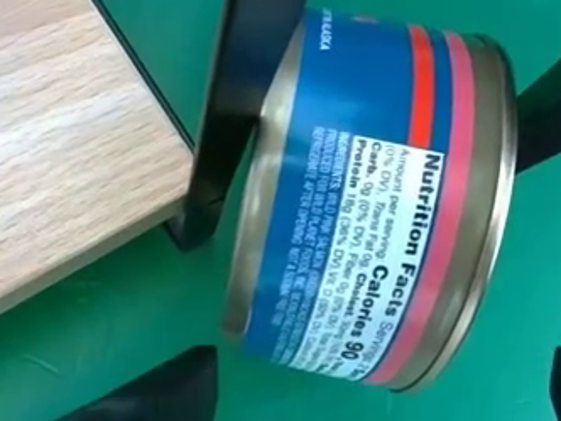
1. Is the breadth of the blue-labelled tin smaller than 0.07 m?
Yes
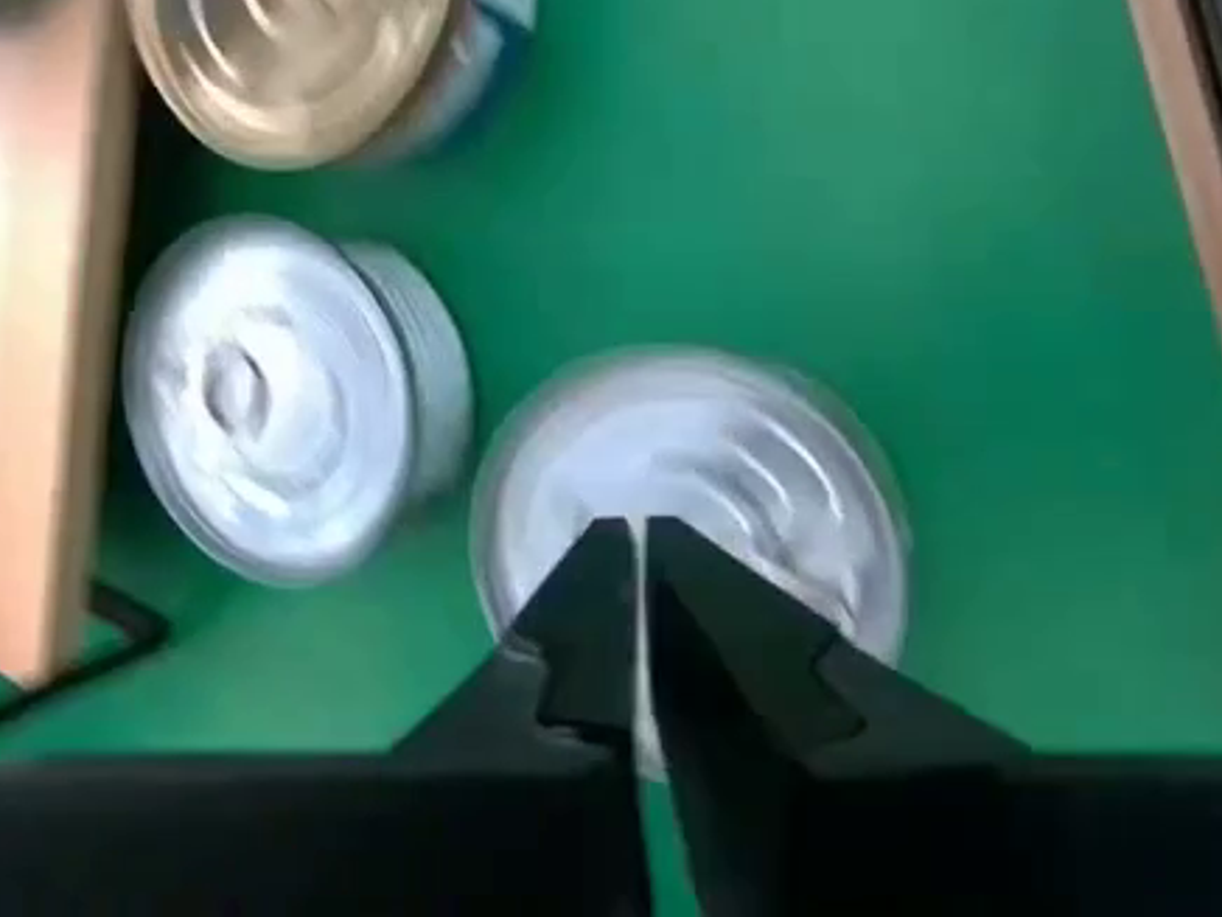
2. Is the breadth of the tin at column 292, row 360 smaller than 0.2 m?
Yes
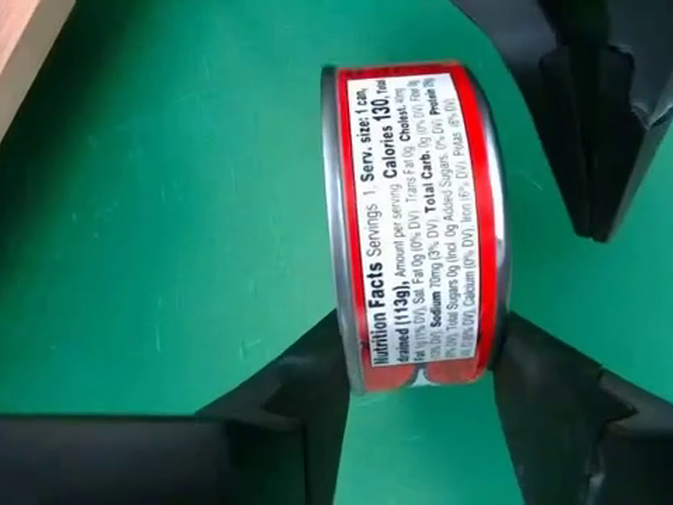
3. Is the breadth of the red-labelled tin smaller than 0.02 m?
No
